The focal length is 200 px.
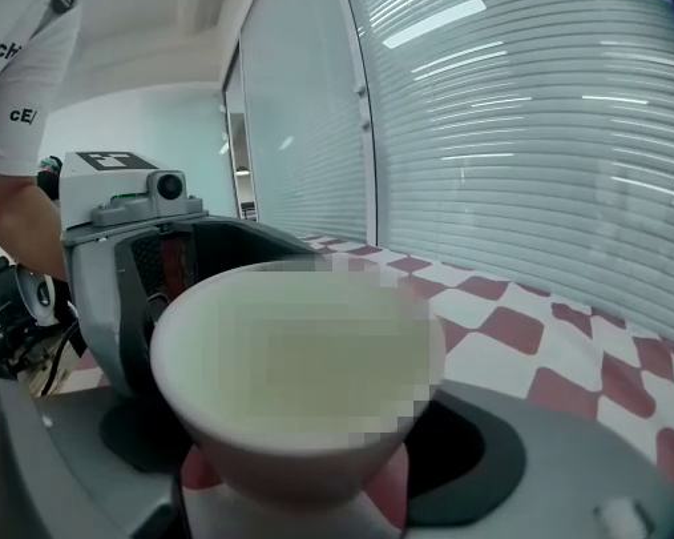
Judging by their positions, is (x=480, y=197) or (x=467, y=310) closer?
(x=467, y=310)

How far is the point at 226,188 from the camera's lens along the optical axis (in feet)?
6.812

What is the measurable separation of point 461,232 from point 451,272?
9.8 centimetres

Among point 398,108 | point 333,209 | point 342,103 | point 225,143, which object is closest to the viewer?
point 398,108

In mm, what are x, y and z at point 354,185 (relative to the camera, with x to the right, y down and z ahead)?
(55, -249, 585)

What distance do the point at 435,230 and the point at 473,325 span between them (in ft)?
0.919

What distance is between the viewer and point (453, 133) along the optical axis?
34.5cm

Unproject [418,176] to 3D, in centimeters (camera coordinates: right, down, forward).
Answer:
(18.8, -21.1, 43.6)

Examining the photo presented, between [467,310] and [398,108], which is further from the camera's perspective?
[398,108]

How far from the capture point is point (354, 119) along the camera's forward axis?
0.509 m

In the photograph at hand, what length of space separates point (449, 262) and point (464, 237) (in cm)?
6.3

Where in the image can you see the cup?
[293, 395]

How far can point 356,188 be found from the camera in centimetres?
58.1

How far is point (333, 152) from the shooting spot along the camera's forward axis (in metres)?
0.618

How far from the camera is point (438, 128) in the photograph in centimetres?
36.5

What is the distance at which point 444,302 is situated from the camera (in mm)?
257

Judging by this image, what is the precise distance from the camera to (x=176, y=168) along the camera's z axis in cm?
168.7

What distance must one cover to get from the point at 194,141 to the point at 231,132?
1.453ft
